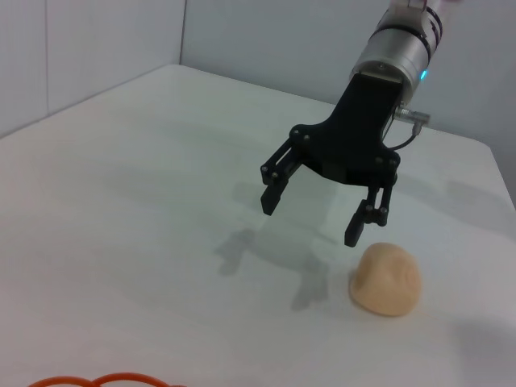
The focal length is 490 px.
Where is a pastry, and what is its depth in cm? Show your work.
Position in the image: (387, 280)
Opposite edges: (369, 311), (407, 251)
Size in the image = sqrt((407 - 369)**2 + (311 - 251)**2) = 71 px
Physical size ~ 5.9 cm
Depth = focal length * physical size / size in the image = 490 * 5.9 / 71 = 40.7 cm
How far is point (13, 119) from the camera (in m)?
0.554
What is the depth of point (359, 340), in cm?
37.3
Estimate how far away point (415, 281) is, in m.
0.399
